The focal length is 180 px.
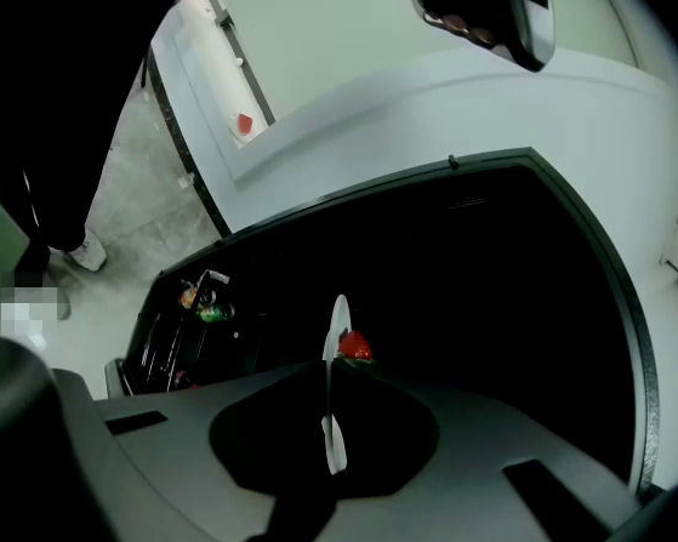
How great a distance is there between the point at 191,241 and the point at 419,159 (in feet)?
3.246

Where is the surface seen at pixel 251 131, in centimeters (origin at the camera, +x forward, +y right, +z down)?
(61.1, -36.2, -58.8)

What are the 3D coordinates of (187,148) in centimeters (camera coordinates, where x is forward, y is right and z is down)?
(61.2, -71.3, -58.4)

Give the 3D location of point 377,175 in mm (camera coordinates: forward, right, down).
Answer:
(554, 128, -313)

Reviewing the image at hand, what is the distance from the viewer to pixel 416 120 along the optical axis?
0.428 metres

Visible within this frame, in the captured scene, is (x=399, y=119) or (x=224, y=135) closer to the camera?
(x=399, y=119)

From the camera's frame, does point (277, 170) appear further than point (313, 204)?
Yes

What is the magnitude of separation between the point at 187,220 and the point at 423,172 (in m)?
0.968

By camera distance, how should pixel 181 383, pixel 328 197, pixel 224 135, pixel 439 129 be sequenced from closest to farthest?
pixel 328 197
pixel 181 383
pixel 439 129
pixel 224 135

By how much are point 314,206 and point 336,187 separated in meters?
0.415

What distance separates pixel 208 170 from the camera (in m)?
0.659

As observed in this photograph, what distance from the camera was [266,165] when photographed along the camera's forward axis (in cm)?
60.9

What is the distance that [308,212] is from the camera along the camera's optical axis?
24.3 centimetres

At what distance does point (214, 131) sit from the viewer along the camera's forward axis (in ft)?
1.807

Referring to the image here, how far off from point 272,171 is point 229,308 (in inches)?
20.19

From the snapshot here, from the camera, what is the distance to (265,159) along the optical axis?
1.954 feet

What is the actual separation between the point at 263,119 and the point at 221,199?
0.444 meters

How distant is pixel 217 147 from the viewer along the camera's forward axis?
1.938 ft

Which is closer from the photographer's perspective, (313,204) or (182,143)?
(313,204)

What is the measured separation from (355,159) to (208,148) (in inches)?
25.46

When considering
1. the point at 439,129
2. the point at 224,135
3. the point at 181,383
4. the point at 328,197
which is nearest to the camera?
the point at 328,197

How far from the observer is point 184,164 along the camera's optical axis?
662 mm

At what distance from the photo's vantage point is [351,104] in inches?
17.43
